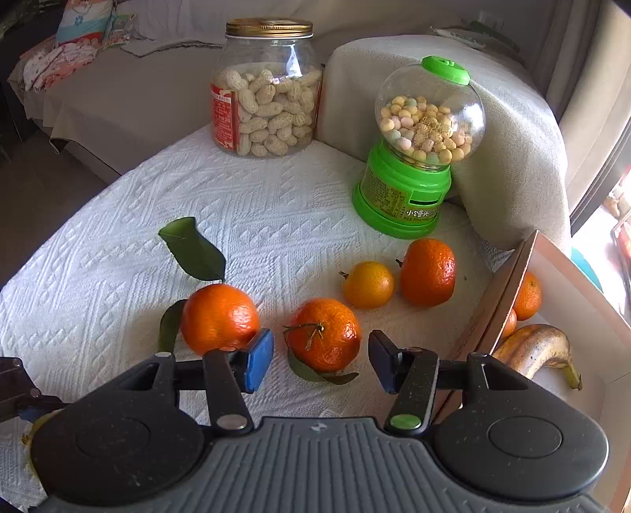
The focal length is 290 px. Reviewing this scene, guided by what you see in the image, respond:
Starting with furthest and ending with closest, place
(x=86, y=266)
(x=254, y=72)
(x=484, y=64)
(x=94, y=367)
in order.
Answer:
(x=484, y=64) > (x=254, y=72) > (x=86, y=266) > (x=94, y=367)

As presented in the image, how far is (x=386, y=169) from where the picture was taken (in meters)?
0.218

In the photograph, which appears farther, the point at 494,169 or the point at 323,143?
the point at 323,143

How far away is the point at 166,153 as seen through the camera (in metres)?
0.283

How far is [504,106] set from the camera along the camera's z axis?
17.6 centimetres

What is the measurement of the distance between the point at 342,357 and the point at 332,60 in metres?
0.265

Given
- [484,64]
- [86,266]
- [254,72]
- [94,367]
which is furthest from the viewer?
[484,64]

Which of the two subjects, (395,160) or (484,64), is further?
(484,64)

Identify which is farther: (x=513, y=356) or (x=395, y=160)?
(x=395, y=160)

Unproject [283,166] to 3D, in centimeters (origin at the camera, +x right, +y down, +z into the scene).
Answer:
(-3.5, -10.1, 28.5)

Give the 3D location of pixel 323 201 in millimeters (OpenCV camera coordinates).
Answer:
(6, -57, 261)

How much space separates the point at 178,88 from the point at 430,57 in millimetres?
656

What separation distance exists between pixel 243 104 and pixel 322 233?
0.142 m

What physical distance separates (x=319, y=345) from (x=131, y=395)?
10.9 cm

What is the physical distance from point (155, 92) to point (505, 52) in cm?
87.2

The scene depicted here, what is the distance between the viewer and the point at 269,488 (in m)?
0.039

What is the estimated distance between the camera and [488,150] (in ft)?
0.625

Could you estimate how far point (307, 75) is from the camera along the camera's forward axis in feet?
0.790

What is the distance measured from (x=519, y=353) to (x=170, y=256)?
26.5 cm

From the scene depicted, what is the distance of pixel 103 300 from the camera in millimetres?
180

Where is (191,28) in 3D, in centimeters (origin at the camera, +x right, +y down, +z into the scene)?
(-52.7, -98.8, 84.2)

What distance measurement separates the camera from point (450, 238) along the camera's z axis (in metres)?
0.255

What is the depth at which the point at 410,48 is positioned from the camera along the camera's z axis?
9.07 inches
